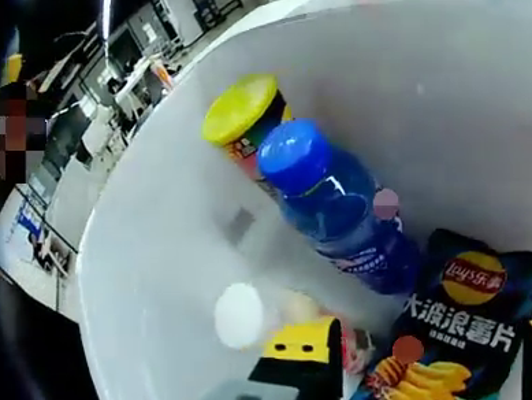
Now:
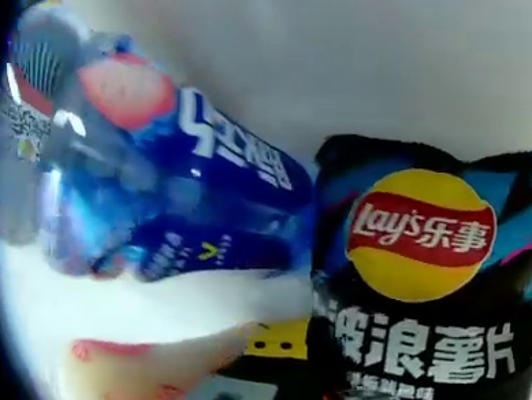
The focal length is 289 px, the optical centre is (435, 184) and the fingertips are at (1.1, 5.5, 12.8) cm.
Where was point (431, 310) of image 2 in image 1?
[472, 308]
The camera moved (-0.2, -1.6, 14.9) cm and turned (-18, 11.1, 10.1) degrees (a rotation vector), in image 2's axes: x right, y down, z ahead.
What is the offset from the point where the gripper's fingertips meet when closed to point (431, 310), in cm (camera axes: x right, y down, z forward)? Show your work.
Match in image 1: (472, 308)
Lens distortion: too large to triangulate
Depth ≈ 8.6 cm
Right of the camera ≈ -0.1 cm
Down from the camera ≈ 4.0 cm
Offset = (right, down, depth) - fingertips = (-0.1, 4.0, 8.6) - (1.1, 5.5, 12.8) = (-1.2, -1.5, -4.2) cm
Is that point where the fingertips would close? maybe
